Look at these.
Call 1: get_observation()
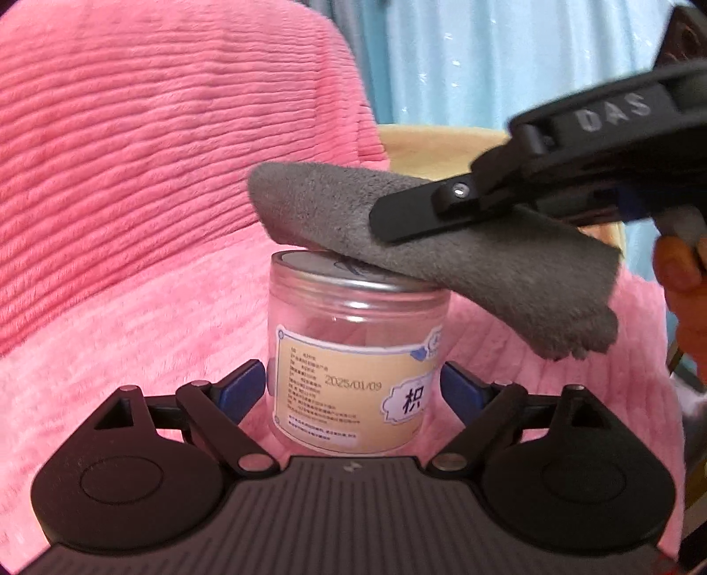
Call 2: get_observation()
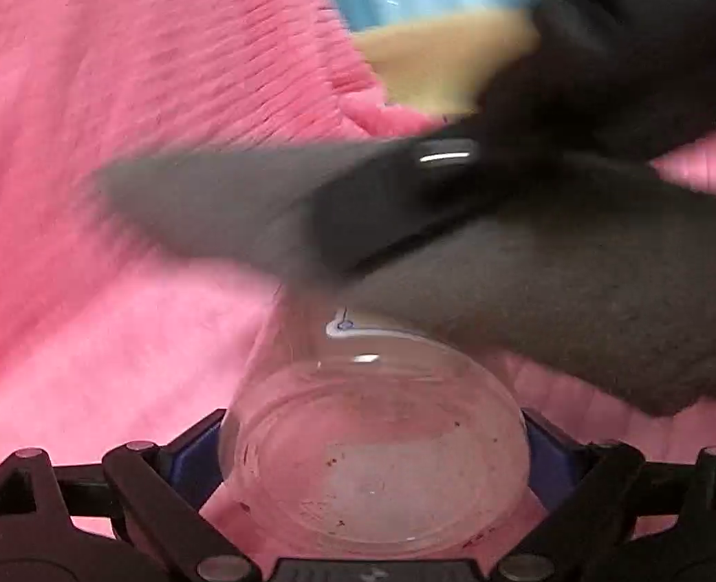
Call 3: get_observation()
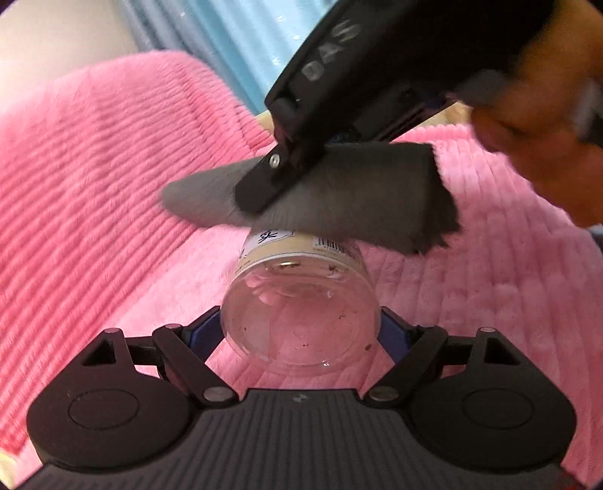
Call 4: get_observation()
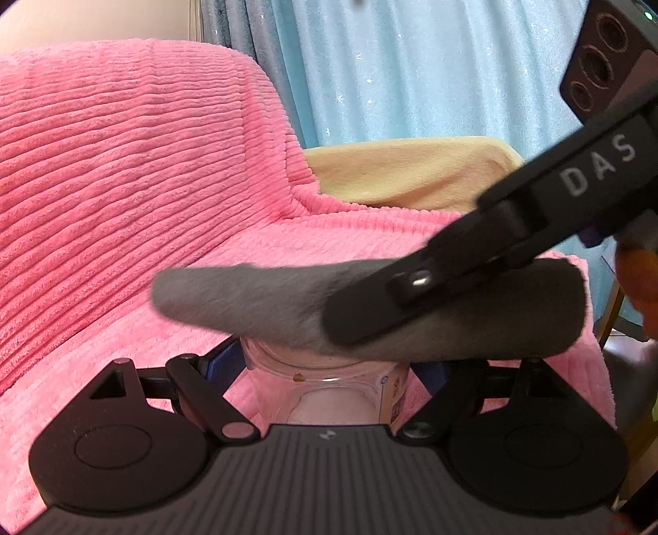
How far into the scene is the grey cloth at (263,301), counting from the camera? 123 millimeters
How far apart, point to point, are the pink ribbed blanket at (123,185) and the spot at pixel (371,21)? 684 millimeters
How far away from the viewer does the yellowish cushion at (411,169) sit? 575 millimeters
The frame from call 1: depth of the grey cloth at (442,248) 125 millimeters
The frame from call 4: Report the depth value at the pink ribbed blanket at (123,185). 329 millimeters
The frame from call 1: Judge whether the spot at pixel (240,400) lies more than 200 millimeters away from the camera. no
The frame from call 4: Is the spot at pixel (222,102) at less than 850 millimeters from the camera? yes
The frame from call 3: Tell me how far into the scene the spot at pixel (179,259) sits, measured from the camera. 407 millimeters
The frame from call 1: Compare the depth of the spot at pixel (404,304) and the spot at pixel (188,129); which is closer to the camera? the spot at pixel (404,304)
